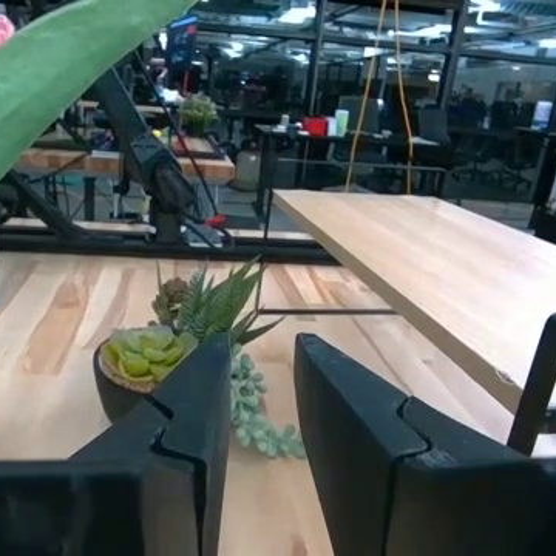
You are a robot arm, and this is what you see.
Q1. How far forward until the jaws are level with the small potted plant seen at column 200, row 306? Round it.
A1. About 24 cm

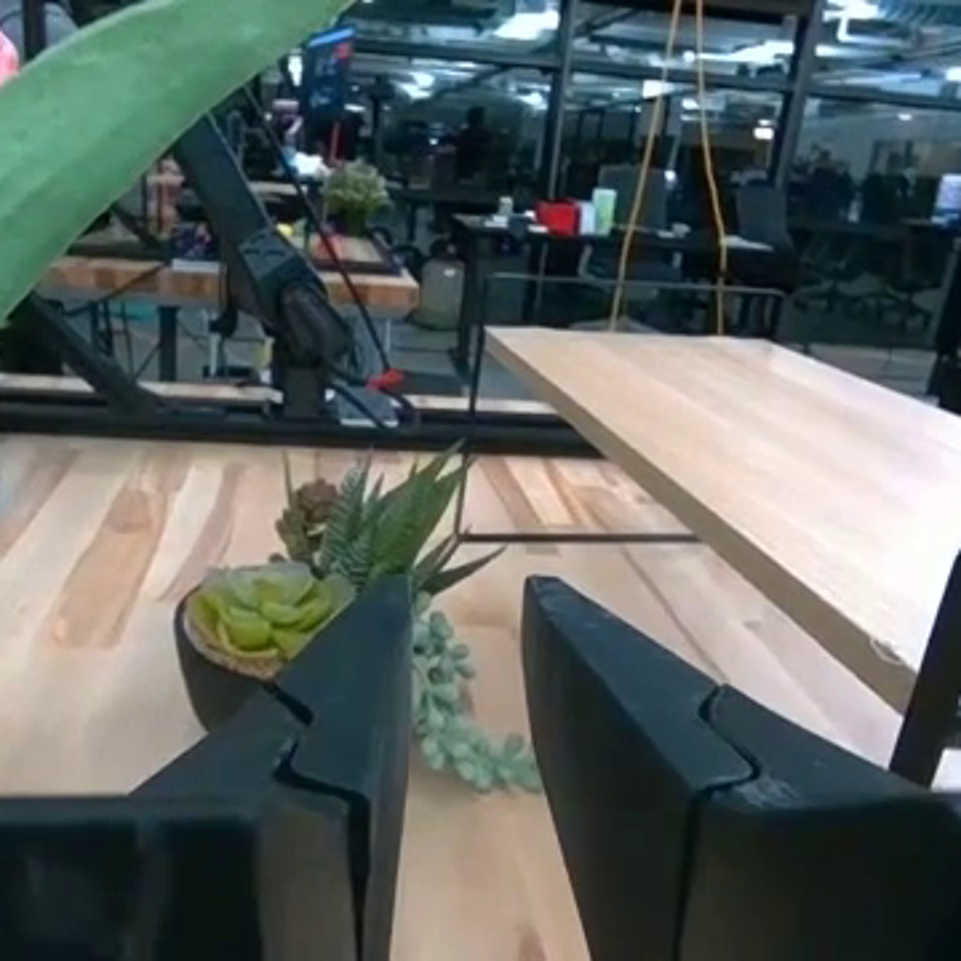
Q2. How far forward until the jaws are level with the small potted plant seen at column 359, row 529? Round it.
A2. About 24 cm

